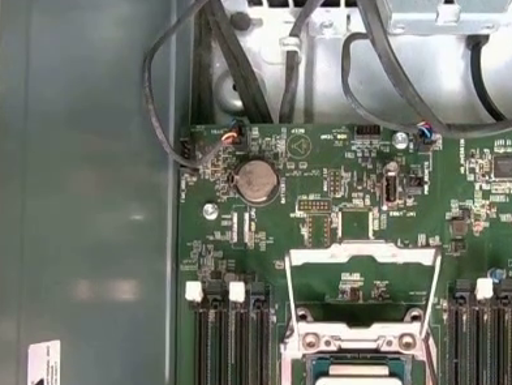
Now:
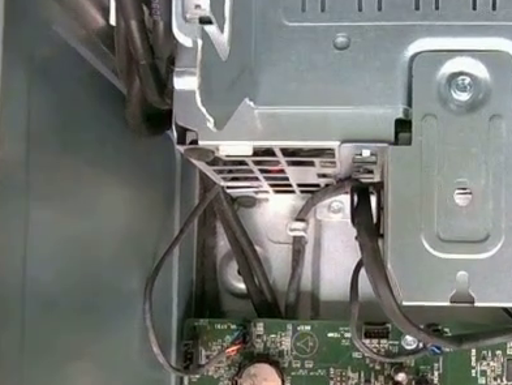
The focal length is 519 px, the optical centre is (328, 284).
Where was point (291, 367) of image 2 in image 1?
[285, 168]
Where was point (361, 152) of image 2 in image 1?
out of view
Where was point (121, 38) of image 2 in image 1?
out of view
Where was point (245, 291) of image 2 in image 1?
[240, 106]
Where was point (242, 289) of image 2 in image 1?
[237, 104]
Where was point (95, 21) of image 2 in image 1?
out of view
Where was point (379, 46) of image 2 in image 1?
out of view
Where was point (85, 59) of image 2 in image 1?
out of view
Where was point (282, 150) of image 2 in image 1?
out of view
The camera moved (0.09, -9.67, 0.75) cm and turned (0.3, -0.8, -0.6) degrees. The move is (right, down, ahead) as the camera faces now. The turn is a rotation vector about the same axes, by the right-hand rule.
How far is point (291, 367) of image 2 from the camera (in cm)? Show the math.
Match in image 1: (285, 168)
Lens distortion: small
With the camera's turn undone = (285, 168) rotated by (-0.3, 0.8, 0.6) degrees = (294, 171)
Disparity in y = 171 - 367 = -196 px
Pixels from centre = 171 - 284 = -113 px
Depth = (focal length * move down - pixels from centre * move ahead) / disparity = (519 * (-9.67) - (-113) * 0.75) / (-196) = (-5018.73 - (-84.75)) / (-196) = -4933.98 / (-196) = 25.2 cm
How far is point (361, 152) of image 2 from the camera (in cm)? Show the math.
Match in image 1: out of view, so can't triangulate
Depth ≈ 17.8 cm
